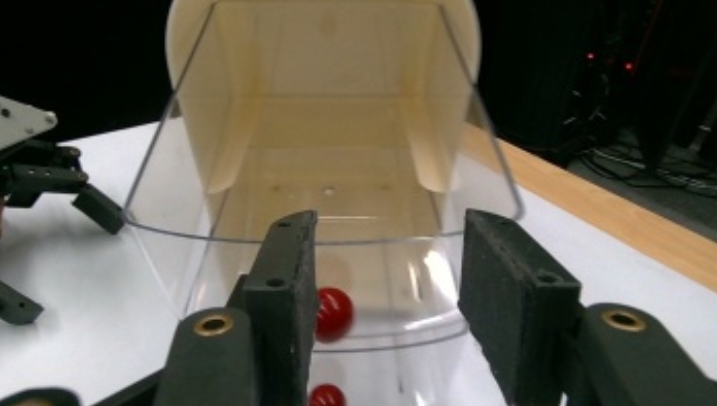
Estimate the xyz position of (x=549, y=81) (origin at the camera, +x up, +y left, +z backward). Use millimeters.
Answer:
(424, -666, -1580)

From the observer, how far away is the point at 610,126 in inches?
73.35

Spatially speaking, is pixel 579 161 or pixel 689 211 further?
pixel 579 161

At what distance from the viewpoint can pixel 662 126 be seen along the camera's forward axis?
1.55m

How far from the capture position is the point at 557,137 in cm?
166.4

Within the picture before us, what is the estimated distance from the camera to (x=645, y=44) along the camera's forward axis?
185.4 cm

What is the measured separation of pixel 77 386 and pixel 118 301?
63 mm

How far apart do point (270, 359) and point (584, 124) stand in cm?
192.5

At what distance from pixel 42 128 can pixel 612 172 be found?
76.23 inches

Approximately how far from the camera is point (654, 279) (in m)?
0.33

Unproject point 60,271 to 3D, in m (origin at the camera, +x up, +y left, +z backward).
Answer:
(-0.049, 0.216, -0.319)

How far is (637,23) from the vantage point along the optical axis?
1794mm

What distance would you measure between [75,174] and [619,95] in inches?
79.04

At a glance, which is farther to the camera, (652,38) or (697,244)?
(652,38)

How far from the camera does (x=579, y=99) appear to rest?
5.725 feet

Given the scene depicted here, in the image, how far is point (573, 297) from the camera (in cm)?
7.1

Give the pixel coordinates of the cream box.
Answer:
(322, 29)

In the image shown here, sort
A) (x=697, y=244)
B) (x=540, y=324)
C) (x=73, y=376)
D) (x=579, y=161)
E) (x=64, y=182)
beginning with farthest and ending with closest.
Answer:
(x=579, y=161) → (x=697, y=244) → (x=64, y=182) → (x=73, y=376) → (x=540, y=324)
